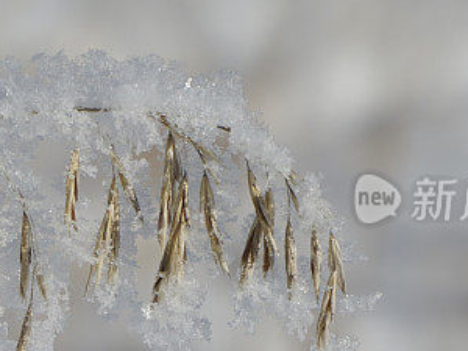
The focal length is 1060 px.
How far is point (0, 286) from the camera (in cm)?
18.3
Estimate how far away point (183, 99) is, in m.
0.172
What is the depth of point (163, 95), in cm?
17.1
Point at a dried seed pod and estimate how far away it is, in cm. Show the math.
Pixel: (173, 245)
Opposite edges: (158, 301), (187, 181)
Span in pixels = sqrt((187 - 158)**2 + (301 - 181)**2) = 123 px
True span ~ 2.1 cm
Depth = focal length * true span / span in pixels = 1060 * 2.1 / 123 = 18.1 cm
